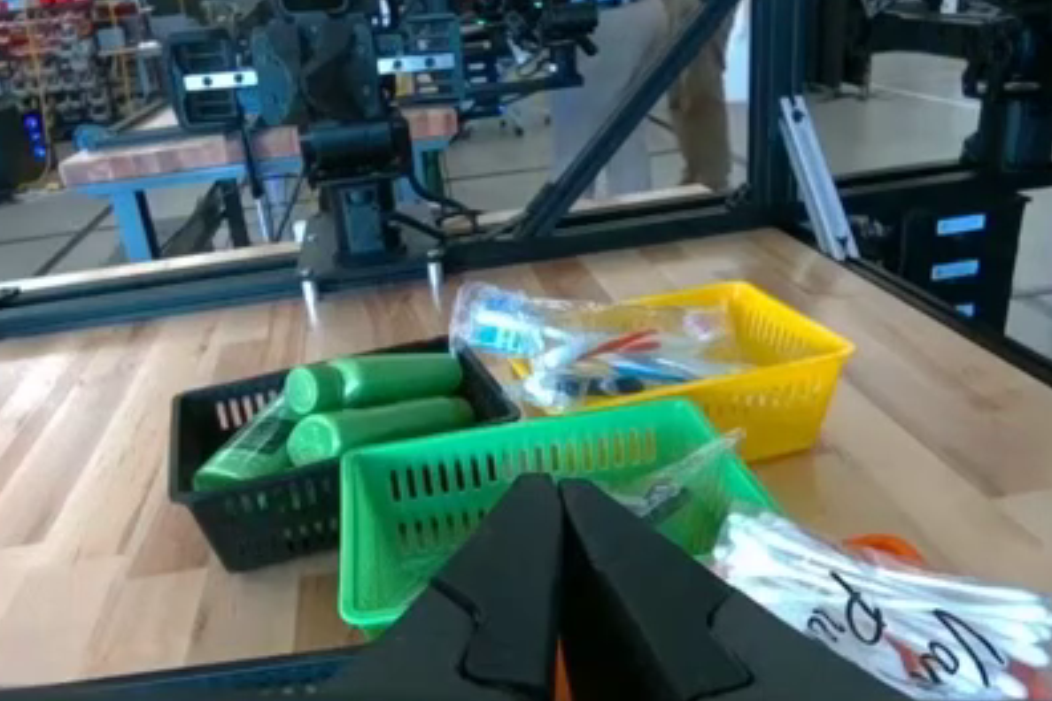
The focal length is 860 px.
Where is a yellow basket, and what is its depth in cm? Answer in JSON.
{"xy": [769, 399], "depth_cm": 40.5}
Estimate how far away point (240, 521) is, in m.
0.375
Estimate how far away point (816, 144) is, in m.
0.710
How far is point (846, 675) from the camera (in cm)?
6.0
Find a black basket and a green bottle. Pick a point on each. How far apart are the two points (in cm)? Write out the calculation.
Black basket: pixel (266, 519), depth ~ 37.9 cm
Green bottle: pixel (338, 431), depth ~ 37.5 cm
Gap in the image plane ~ 5.1 cm
Depth gap = 37.9 - 37.5 = 0.4 cm
Total distance = sqrt(gap in the image plane**2 + depth gap**2) = sqrt(5.1**2 + 0.4**2) = 5.1 cm
